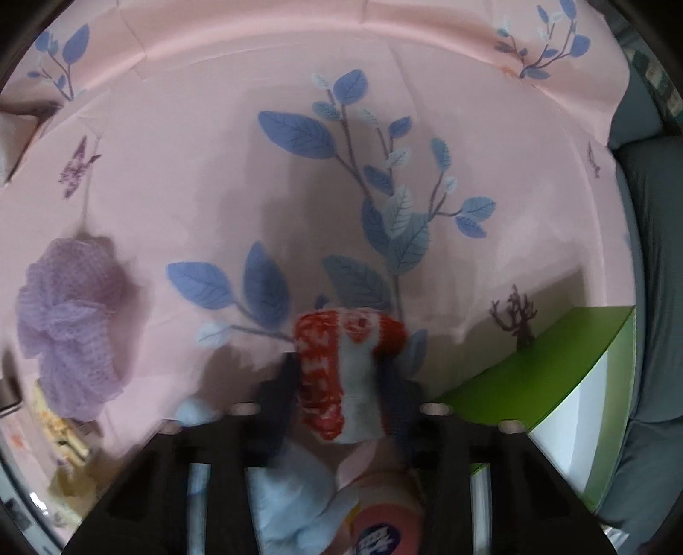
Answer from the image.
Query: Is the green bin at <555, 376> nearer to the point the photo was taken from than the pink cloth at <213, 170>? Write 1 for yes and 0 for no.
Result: 1
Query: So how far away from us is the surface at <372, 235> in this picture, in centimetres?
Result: 14.5
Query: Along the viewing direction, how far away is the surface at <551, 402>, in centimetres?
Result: 8.5
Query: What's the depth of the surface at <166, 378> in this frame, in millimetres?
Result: 126
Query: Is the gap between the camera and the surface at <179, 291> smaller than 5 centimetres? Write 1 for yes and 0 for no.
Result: 0
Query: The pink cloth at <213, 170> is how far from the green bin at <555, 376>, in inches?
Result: 9.0
